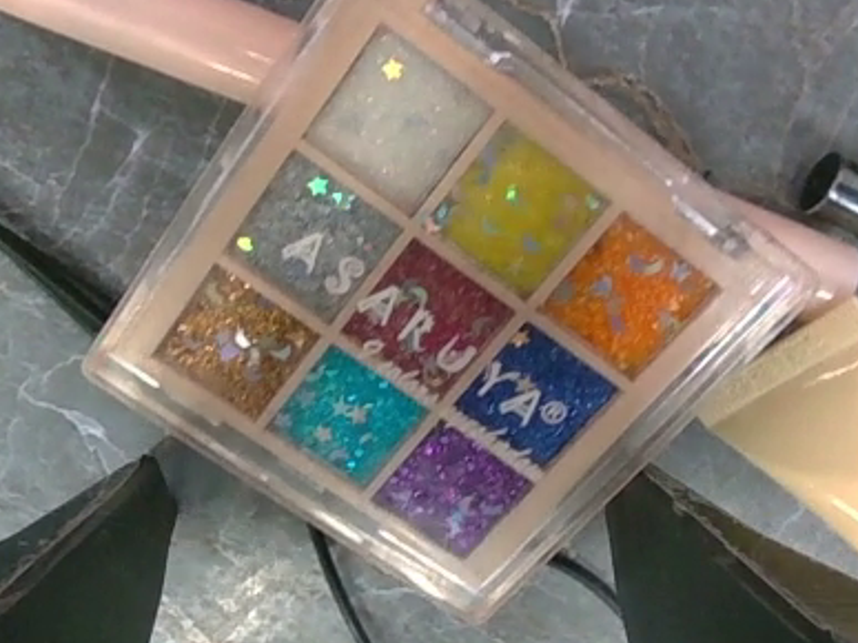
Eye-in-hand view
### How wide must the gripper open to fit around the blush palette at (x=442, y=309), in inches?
2.8 in.

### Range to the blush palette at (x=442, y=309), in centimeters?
12.7 cm.

